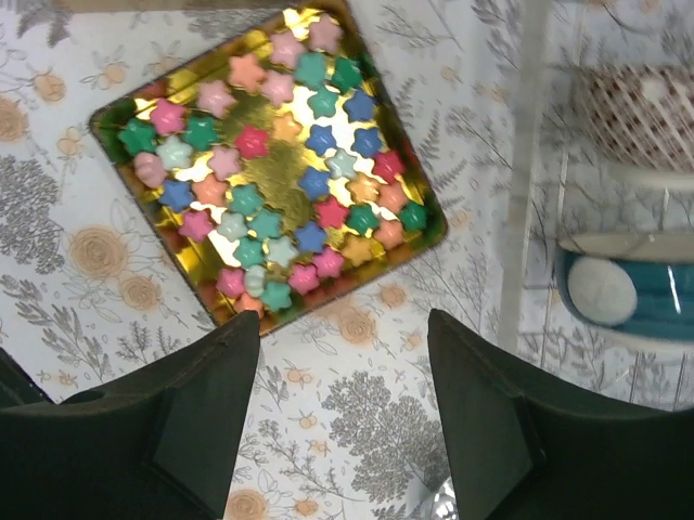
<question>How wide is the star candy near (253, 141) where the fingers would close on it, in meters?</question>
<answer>0.022m</answer>
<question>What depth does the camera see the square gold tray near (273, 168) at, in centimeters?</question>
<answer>I'd estimate 30.4cm.</answer>
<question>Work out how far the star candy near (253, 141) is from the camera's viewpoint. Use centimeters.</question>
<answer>Around 29.1cm.</answer>
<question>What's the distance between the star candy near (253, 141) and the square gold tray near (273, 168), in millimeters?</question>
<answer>Best guess: 23mm.</answer>
